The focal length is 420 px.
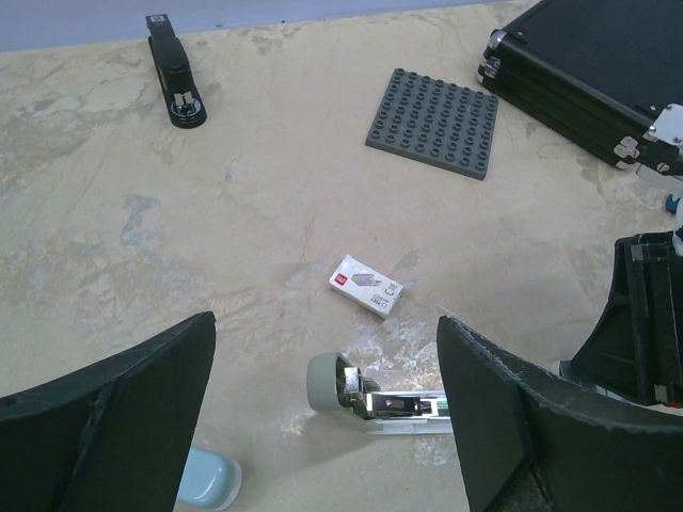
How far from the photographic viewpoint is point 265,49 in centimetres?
49.8

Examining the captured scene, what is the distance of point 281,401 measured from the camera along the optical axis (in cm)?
29.7

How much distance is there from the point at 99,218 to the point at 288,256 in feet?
0.550

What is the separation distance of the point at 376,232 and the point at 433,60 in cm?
27.9

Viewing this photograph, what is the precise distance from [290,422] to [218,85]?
36.3 cm

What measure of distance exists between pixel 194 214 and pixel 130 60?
0.772ft

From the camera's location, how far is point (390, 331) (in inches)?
13.11

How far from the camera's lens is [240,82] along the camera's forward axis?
1.519ft

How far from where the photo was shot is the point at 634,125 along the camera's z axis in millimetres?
413

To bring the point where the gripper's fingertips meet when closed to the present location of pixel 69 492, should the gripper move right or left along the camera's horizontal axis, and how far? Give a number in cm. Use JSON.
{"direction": "left", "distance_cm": 3.9}

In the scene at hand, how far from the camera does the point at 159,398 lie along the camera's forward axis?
10.3 cm

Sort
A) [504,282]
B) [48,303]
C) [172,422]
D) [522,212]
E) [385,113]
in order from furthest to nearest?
1. [385,113]
2. [522,212]
3. [504,282]
4. [48,303]
5. [172,422]

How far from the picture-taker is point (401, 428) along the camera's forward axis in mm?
295

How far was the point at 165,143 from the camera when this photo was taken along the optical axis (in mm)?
407

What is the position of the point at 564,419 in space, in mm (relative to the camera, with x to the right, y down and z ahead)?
(34, 25, 65)

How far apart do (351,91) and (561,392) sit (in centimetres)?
45.1

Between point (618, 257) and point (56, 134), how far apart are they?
0.487 metres

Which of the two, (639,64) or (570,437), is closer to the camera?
(570,437)

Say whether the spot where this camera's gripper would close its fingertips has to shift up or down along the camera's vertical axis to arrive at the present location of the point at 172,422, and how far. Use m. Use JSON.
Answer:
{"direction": "down", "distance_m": 0.019}

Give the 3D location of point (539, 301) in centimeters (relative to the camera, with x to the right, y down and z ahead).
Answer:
(16.7, 3.7, 36.1)

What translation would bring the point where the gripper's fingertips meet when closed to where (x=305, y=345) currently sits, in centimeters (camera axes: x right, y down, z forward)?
(-2.5, 4.1, 17.2)

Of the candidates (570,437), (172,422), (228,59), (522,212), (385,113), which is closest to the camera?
(570,437)

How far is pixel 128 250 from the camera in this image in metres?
0.345

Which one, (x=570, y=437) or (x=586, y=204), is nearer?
(x=570, y=437)

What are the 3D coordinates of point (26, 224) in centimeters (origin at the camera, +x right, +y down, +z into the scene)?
(-27.2, -2.9, 34.7)

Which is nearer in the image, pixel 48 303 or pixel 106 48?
pixel 48 303

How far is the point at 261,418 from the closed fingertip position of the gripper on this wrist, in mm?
174
